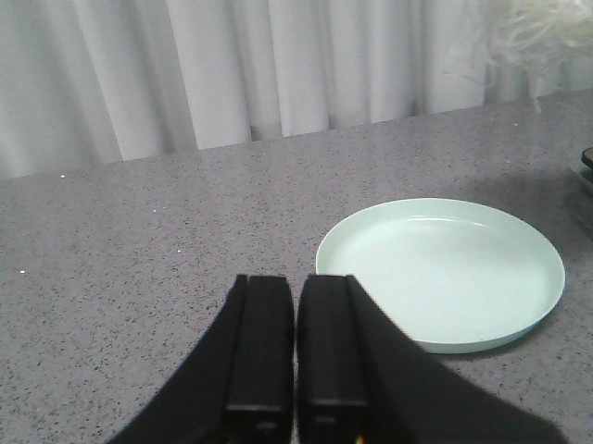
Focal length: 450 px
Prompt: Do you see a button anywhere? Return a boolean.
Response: False

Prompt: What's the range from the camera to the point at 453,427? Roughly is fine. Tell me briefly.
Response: The point at 453,427 sits about 6 cm away.

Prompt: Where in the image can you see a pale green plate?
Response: 445,272

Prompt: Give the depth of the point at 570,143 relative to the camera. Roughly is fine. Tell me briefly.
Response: 55 cm.

